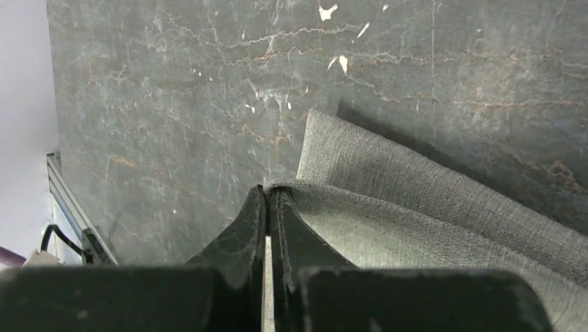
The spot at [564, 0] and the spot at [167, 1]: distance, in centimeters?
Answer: 24.6 centimeters
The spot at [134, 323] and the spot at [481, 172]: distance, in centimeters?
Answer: 14.1 centimeters
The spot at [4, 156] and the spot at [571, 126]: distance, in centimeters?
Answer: 76.6 centimeters
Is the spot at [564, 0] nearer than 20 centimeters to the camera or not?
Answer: yep
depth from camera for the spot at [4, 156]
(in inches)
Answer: 24.9 inches
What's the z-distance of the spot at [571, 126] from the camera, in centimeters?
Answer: 12.4 centimeters
